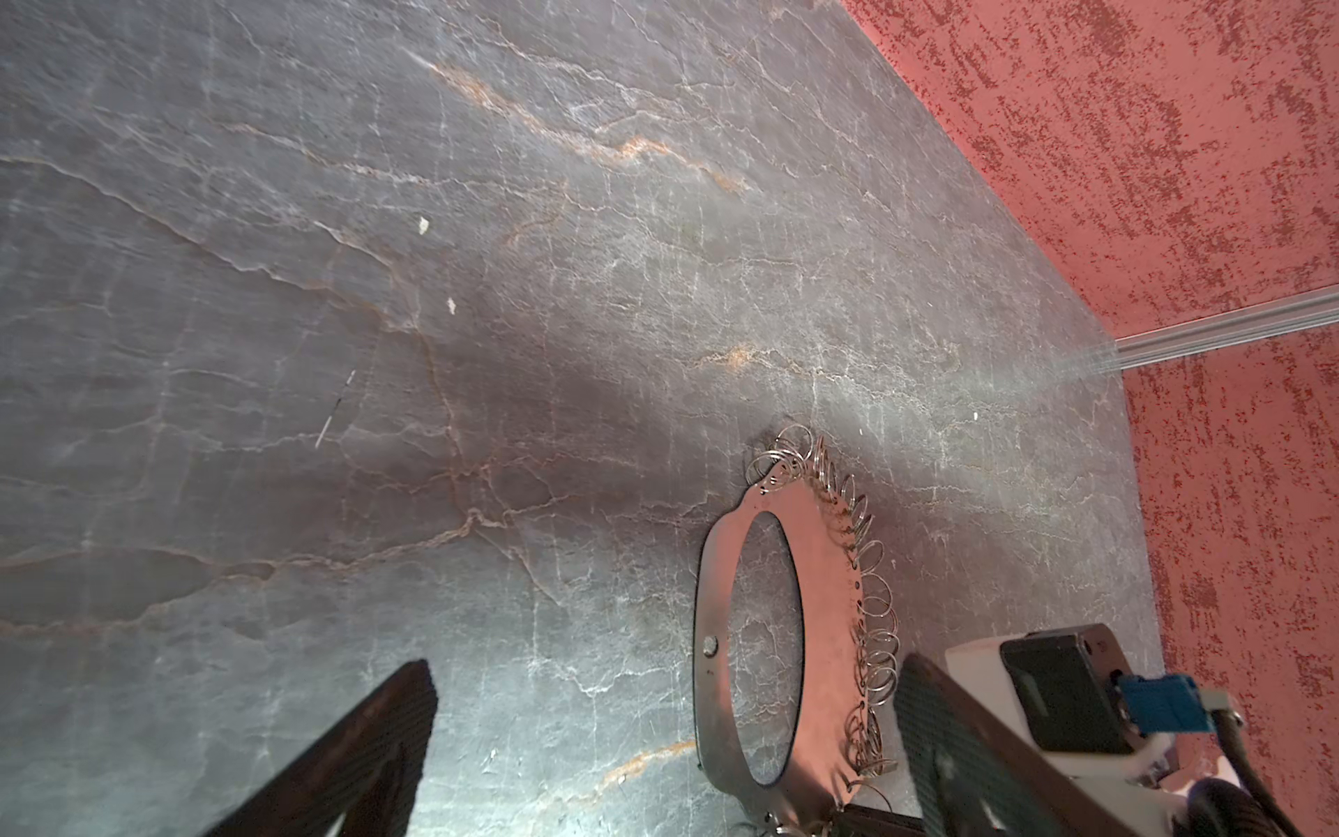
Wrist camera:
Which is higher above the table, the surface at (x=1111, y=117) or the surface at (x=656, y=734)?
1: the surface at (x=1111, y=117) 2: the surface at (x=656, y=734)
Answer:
1
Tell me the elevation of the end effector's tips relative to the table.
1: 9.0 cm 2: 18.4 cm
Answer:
1
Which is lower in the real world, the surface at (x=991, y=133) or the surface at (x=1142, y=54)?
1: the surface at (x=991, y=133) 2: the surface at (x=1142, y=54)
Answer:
1
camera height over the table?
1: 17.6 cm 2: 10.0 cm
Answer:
1
